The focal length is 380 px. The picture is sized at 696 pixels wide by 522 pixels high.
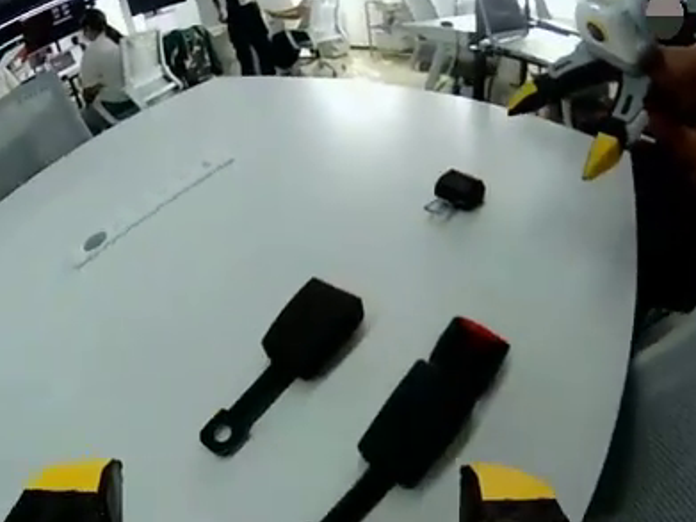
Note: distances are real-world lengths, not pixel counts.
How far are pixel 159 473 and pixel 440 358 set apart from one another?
219 millimetres

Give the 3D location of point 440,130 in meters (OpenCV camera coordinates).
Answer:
(0.158, -0.213, 0.587)

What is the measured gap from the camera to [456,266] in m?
0.352

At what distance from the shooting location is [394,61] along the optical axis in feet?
11.645

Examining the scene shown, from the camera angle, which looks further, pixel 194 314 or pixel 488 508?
pixel 194 314

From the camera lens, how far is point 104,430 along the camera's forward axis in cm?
23.6

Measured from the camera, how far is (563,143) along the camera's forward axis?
55.3cm

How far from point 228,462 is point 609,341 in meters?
0.328

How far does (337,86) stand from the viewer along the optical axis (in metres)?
0.820

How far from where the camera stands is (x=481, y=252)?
0.365 m

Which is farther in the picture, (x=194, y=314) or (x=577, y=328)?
(x=194, y=314)

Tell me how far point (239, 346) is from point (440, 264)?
199 mm

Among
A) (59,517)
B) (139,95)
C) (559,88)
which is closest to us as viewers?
(59,517)

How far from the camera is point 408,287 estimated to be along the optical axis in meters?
0.336

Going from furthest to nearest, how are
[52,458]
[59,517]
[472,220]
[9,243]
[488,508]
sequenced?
1. [9,243]
2. [472,220]
3. [52,458]
4. [488,508]
5. [59,517]

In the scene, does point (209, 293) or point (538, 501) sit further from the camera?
point (209, 293)

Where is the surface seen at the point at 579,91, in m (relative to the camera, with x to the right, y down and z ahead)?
(0.252, -0.179, 0.317)

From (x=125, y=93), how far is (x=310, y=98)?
180.9cm

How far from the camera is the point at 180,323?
0.320 m

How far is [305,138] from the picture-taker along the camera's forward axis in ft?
1.962

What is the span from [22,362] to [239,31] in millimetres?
3055

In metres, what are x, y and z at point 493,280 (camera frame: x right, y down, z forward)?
(0.138, 0.017, 0.336)

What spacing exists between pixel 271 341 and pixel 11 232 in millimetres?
631
